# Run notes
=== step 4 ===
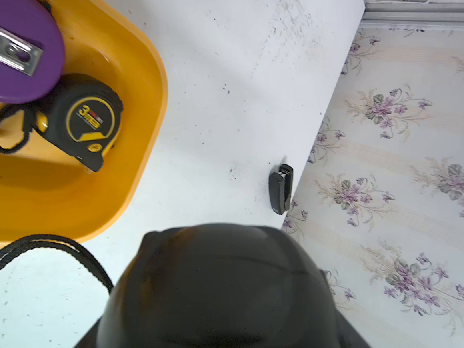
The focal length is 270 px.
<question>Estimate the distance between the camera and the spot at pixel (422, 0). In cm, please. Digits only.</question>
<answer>60.1</answer>
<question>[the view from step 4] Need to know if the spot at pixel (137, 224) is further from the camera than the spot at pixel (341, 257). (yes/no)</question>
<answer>no</answer>
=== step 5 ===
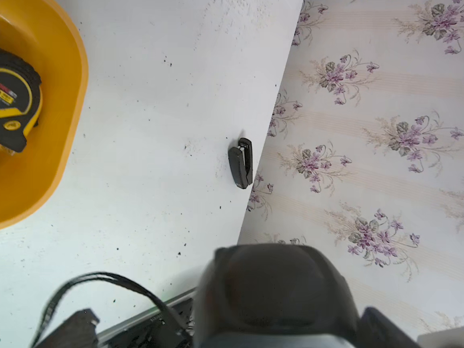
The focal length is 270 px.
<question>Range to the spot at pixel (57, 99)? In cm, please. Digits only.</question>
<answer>22.3</answer>
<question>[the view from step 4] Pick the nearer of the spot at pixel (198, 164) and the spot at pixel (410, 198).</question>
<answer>spot at pixel (198, 164)</answer>
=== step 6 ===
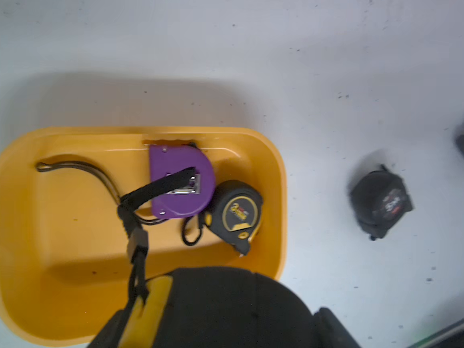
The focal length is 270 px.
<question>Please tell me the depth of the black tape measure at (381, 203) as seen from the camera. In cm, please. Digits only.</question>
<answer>33.8</answer>
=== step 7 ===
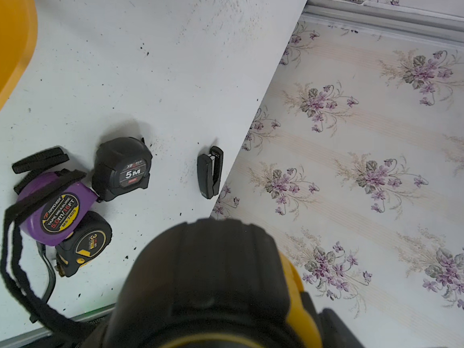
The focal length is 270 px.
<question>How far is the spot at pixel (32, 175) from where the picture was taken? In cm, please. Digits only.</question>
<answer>27.6</answer>
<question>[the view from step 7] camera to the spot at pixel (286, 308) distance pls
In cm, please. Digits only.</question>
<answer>6.1</answer>
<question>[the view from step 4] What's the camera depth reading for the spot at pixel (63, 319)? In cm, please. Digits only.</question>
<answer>30.2</answer>
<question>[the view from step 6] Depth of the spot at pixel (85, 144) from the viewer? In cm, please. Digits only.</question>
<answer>25.5</answer>
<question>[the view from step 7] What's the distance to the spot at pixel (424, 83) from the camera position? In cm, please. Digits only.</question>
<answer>58.6</answer>
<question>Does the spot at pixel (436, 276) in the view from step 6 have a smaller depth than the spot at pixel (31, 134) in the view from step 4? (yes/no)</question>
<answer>no</answer>
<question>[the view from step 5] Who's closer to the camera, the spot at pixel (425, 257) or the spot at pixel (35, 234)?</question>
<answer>spot at pixel (35, 234)</answer>
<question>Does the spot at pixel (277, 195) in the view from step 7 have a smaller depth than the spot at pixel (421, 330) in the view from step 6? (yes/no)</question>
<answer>no</answer>
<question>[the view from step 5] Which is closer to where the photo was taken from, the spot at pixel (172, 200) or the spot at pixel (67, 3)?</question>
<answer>spot at pixel (67, 3)</answer>
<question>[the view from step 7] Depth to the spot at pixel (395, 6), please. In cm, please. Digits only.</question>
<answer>58.9</answer>
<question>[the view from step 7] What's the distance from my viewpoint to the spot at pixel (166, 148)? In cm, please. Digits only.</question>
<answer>43.3</answer>
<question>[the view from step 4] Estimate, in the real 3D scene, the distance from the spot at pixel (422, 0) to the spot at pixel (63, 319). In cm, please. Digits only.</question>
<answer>85.4</answer>
